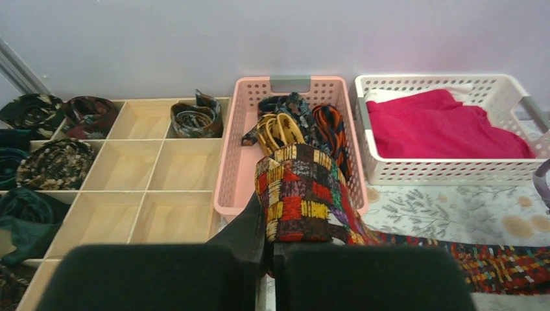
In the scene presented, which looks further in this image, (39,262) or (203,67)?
(203,67)

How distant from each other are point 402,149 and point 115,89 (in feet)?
1.882

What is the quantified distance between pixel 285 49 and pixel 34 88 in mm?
524

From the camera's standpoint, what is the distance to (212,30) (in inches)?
18.74

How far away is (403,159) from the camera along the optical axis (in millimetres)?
413

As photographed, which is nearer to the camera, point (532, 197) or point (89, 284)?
point (89, 284)

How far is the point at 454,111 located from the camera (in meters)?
0.510

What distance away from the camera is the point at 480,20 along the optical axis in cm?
45.0

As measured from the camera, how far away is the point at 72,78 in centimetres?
56.3

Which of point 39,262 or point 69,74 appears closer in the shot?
point 39,262

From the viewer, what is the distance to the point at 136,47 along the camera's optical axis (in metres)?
0.504

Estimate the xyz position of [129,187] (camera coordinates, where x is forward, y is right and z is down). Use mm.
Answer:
(494, -262, 52)

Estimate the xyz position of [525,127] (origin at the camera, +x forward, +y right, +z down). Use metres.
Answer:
(0.469, 0.424, -0.053)

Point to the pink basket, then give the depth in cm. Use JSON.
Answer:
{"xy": [229, 175], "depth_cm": 44.4}

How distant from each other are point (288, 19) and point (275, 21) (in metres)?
0.023

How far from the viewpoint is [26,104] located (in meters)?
0.547

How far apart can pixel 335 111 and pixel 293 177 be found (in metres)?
0.443

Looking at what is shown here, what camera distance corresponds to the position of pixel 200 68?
53.8 cm
